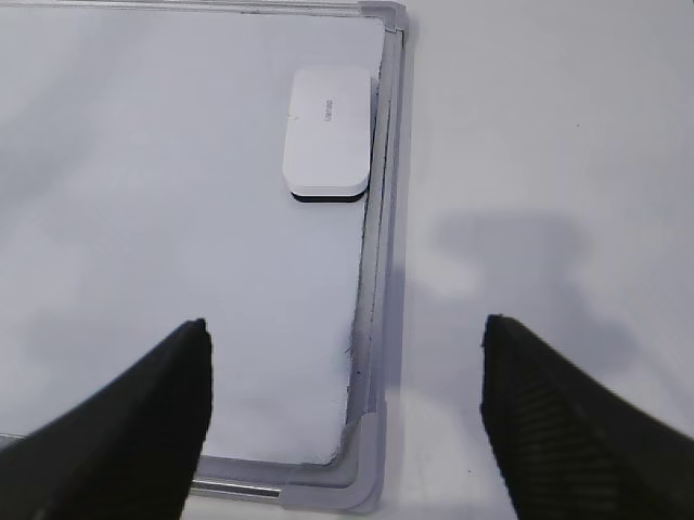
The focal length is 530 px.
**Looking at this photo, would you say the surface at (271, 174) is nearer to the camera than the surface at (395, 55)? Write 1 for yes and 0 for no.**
1

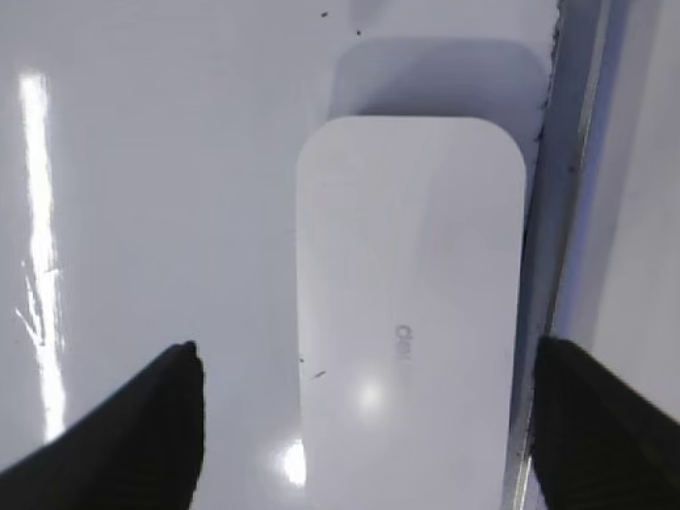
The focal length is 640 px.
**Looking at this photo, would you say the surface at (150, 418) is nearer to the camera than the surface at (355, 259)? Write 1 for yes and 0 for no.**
1

